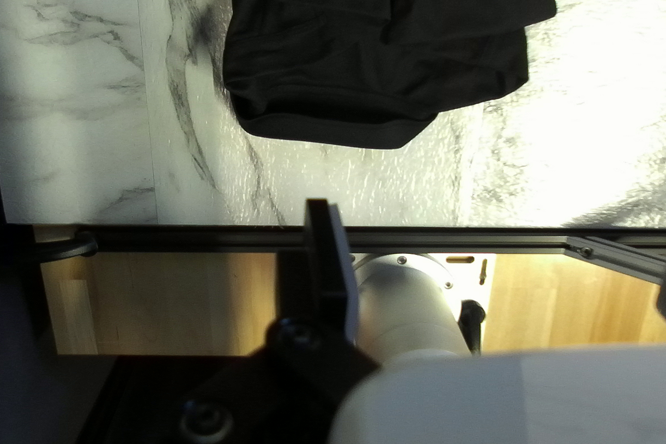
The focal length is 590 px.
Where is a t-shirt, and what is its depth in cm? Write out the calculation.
Position in the image: (388, 4)
Edge pixels: (226, 33), (524, 33)
Size in the image = 524 - 226 = 298 px
Actual size ≈ 24.8 cm
Depth = focal length × actual size / size in the image = 590 × 24.8 / 298 = 49.1 cm
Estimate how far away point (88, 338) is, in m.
0.672
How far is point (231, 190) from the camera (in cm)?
58.1
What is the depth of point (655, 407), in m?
0.069
